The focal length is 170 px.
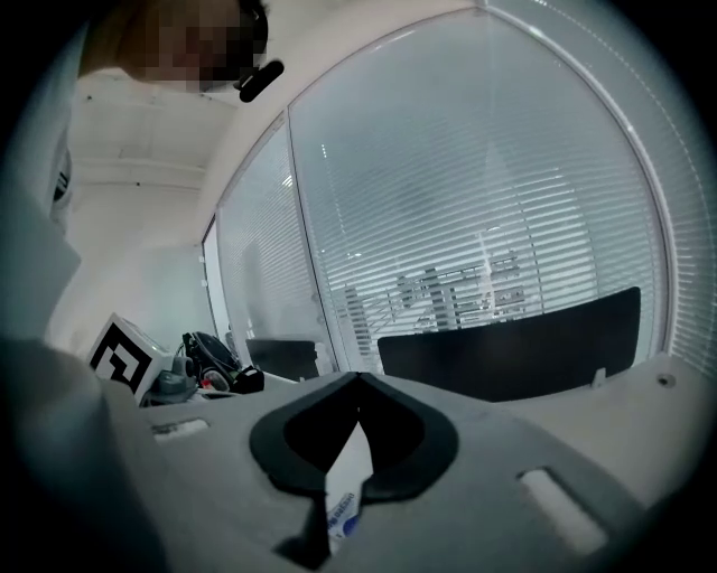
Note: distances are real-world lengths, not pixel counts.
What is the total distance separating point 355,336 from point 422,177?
542mm

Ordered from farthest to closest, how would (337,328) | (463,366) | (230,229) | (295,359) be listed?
(230,229)
(295,359)
(337,328)
(463,366)

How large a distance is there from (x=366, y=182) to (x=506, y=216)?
41.0 centimetres

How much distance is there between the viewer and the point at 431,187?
39.8cm

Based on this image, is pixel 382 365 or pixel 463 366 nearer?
pixel 463 366

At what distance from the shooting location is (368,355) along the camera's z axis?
22.06 inches

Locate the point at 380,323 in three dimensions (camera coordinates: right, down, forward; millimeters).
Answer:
(62, 118, 521)

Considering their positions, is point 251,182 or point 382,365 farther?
point 251,182

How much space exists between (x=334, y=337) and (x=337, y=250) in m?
0.328

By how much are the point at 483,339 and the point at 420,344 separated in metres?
0.158

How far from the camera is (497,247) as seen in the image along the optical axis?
333mm

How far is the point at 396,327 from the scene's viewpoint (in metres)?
0.492

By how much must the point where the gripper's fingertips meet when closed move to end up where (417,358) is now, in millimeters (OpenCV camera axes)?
(163, 146, 326)

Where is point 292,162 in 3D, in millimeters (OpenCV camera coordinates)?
(-320, -585, 666)

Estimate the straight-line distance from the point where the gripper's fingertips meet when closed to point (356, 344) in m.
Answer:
0.499

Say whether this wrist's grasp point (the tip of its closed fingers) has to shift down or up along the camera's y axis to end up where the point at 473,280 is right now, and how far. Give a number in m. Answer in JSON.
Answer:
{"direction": "up", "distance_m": 0.068}

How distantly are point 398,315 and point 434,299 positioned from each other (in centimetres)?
11.4

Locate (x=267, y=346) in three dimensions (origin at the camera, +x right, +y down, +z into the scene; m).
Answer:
(-0.533, 0.343, 0.868)

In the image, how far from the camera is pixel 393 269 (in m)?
0.483

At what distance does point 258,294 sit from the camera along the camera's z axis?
2.981ft

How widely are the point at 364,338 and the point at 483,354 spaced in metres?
0.357

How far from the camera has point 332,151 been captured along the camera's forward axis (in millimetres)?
550

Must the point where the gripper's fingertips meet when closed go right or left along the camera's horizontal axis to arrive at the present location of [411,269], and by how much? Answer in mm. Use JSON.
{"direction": "right", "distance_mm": 148}

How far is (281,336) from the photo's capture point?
82.1 cm

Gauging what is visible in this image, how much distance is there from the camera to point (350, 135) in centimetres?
50.2

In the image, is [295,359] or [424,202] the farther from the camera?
[295,359]

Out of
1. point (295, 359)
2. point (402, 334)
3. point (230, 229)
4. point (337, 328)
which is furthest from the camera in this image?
point (230, 229)
